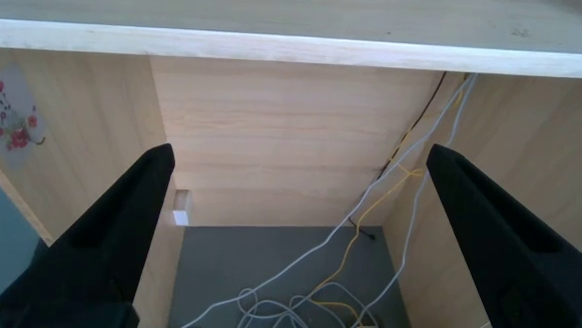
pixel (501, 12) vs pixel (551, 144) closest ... pixel (501, 12)
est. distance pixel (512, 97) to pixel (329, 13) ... 56.7 centimeters
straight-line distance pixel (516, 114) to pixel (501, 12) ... 44.3 centimeters
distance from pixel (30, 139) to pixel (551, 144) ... 72.4 centimeters
